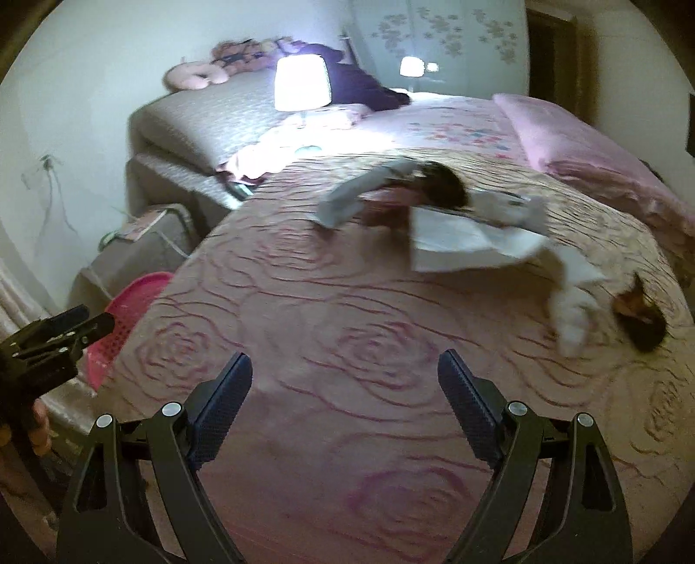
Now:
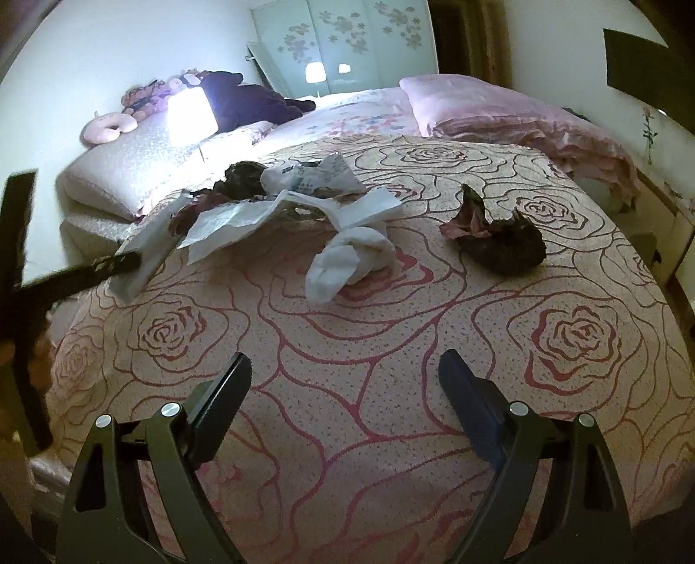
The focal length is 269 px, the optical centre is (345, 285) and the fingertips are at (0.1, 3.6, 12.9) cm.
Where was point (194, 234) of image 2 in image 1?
[430, 238]
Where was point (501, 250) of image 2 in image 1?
[648, 331]
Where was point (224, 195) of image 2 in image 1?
[426, 195]
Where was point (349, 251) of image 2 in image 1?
[583, 314]
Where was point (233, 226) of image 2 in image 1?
[498, 252]
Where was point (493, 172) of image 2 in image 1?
[626, 246]
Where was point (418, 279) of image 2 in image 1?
[602, 343]
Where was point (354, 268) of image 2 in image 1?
[585, 330]
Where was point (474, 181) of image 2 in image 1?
[616, 253]
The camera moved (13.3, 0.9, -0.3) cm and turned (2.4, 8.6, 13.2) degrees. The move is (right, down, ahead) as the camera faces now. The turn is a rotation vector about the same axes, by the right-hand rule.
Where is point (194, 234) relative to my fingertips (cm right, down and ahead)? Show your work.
Same point in image 1: (430, 238)
Lens distortion: too large to triangulate
Estimated depth ≈ 17.2 cm
Right of the camera ≈ -11.0 cm
Down from the camera ≈ -3.8 cm
From the fingertips = (right, down, depth) − fingertips = (-11.0, -3.8, 17.2) − (0.1, 3.6, 12.9) = (-11.1, -7.4, 4.3) cm
Between the fingers? no
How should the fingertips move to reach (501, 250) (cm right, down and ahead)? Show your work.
Same point in image 1: (648, 331)
Lens distortion: too large to triangulate
Estimated depth ≈ 13.8 cm
Right of the camera ≈ 9.2 cm
Down from the camera ≈ -2.1 cm
From the fingertips = (right, down, depth) − fingertips = (9.2, -2.1, 13.8) − (0.1, 3.6, 12.9) = (9.1, -5.7, 0.9) cm
Between the fingers? no
